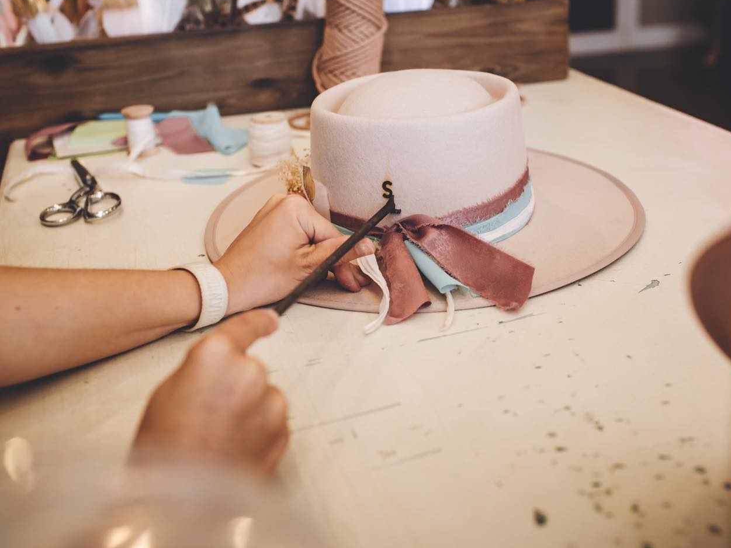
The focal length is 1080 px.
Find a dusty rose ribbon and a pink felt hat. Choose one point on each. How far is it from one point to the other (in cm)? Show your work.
Dusty rose ribbon: pixel (453, 260), depth ≈ 85.6 cm
Pink felt hat: pixel (447, 197), depth ≈ 88.4 cm
Difference across the image ≈ 5.0 cm
Depth difference = 88.4 - 85.6 = 2.8 cm
Total distance = sqrt(difference across the image^2 + depth difference^2) = sqrt(5.0^2 + 2.8^2) = 5.7 cm
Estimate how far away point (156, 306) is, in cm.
81.1
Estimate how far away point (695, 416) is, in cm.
71.6
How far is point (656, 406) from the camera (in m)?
0.726
